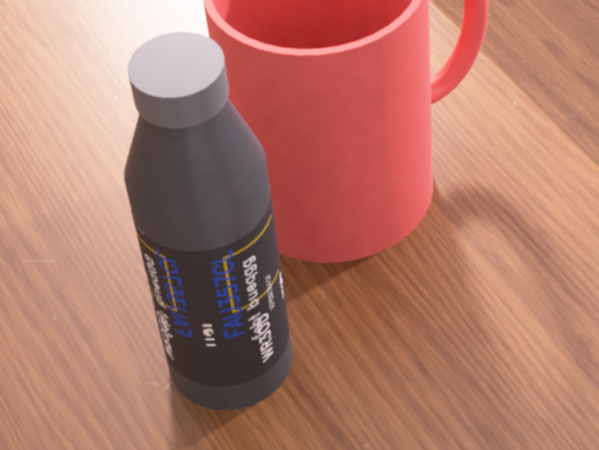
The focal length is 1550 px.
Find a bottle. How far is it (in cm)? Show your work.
Pixel: (205, 226)
Opposite edges: (136, 236), (271, 205)
Span in pixels = √((271 - 136)² + (236 - 205)²) = 139 px
True span ≈ 4.6 cm
Distance = focal length · true span / span in pixels = 1550 · 4.6 / 139 = 51.3 cm
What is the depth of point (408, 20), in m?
0.544
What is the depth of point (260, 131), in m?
0.572
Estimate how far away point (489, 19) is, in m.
1.738
